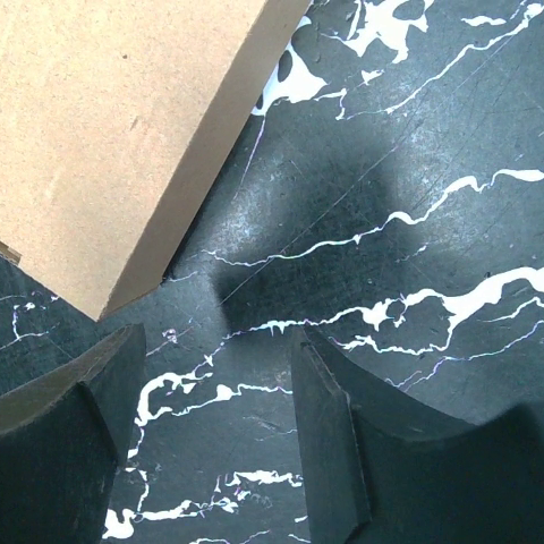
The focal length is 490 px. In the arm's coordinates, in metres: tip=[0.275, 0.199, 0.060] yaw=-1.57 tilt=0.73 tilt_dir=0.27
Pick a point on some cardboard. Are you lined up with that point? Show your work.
Cardboard: pixel (47, 118)
Spot straight below the gripper: (244, 302)
Error right in the picture ≈ -0.045 m
Error up in the picture ≈ 0.064 m
Picture right, in the arm's axes = (cos(yaw), sin(yaw)) = (cos(-1.57), sin(-1.57)) = (0.001, -1.000)
Picture up, in the arm's axes = (-sin(yaw), cos(yaw)) = (1.000, 0.001)
Move = error right × picture right + error up × picture up = -0.045 × (0.001, -1.000) + 0.064 × (1.000, 0.001) = (0.064, 0.045) m
Target = tip + move = (0.275, 0.199) + (0.064, 0.045) = (0.339, 0.244) m
Distance to move = √(0.064² + 0.045²) = 0.078 m
Lined up (within 0.02 m)? 0.078 ≥ 0.02, so no
